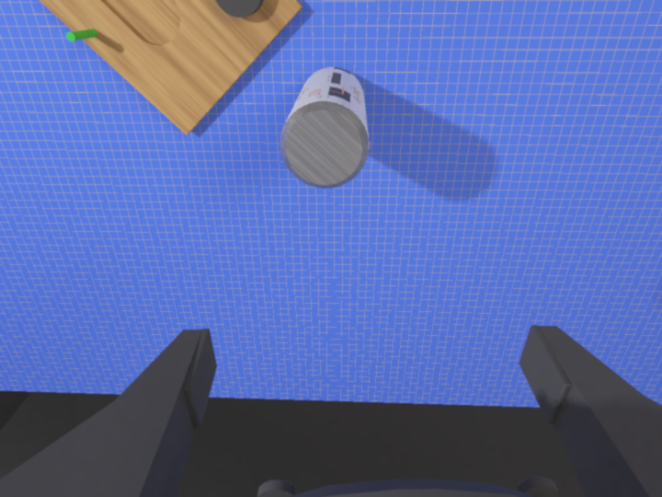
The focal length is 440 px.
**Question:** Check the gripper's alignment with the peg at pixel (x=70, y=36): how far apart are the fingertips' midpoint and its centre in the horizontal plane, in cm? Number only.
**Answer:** 21.2

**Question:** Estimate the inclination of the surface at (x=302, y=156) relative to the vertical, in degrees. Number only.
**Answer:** 90

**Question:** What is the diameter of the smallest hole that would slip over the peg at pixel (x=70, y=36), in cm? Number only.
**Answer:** 0.6

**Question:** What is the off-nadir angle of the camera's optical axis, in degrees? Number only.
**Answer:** 31

